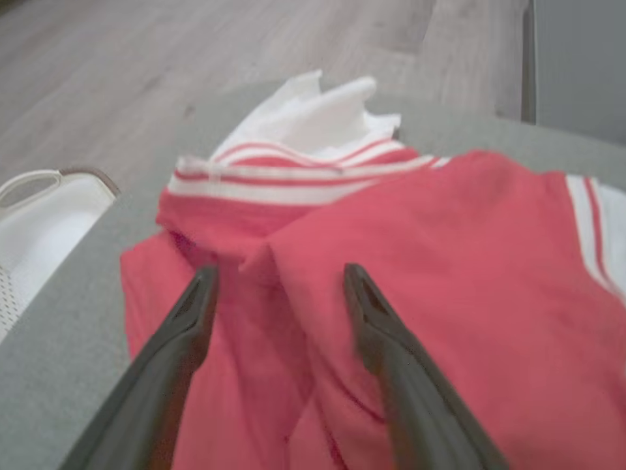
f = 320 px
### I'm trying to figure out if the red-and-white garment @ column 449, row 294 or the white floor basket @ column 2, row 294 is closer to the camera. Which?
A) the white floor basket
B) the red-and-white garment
B

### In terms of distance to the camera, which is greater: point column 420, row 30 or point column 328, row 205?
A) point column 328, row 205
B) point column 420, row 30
B

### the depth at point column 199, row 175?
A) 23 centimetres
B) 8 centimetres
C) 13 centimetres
C

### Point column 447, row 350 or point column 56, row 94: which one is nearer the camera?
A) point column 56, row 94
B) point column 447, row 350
B

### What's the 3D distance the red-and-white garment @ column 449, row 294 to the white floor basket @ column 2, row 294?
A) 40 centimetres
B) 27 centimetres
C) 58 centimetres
C

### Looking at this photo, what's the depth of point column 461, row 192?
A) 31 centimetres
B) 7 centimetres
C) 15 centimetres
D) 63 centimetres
C

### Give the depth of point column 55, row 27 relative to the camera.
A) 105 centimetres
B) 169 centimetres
A

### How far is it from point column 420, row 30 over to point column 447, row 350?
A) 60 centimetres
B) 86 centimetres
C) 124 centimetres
C

